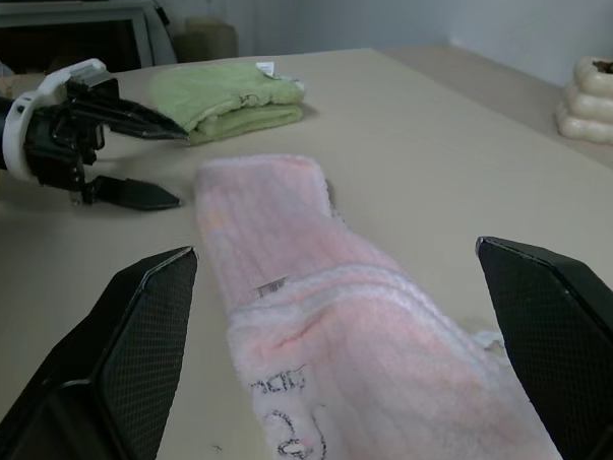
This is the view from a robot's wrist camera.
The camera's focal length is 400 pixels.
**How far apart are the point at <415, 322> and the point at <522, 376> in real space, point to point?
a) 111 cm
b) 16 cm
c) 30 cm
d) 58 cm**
b

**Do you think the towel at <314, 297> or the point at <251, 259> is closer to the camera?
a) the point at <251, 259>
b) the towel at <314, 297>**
b

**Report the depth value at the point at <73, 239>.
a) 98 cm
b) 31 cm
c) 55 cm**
b

